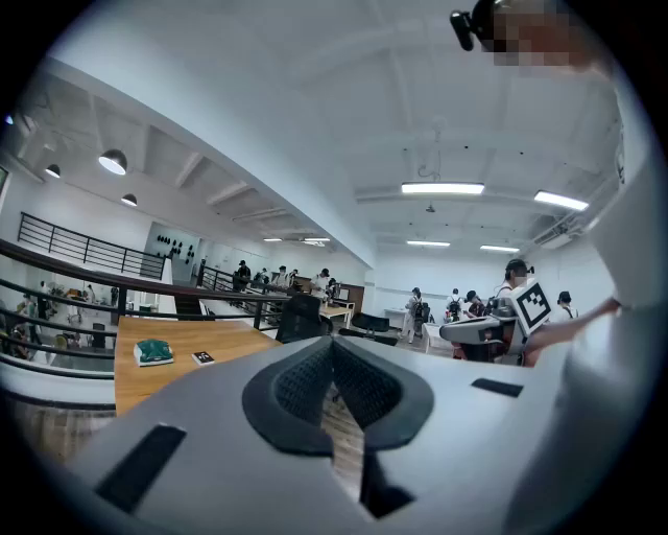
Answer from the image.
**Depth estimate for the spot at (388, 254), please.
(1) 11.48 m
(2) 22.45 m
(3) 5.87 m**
3

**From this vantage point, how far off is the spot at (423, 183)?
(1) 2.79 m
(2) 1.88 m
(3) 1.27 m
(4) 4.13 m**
2

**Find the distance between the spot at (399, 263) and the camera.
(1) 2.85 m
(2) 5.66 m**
2

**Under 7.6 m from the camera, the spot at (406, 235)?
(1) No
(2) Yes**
2

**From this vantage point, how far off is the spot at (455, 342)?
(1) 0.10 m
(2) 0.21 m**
2

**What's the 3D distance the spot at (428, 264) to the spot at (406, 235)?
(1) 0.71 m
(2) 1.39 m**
2

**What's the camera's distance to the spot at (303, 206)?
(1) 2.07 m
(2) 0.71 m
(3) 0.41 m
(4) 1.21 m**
1

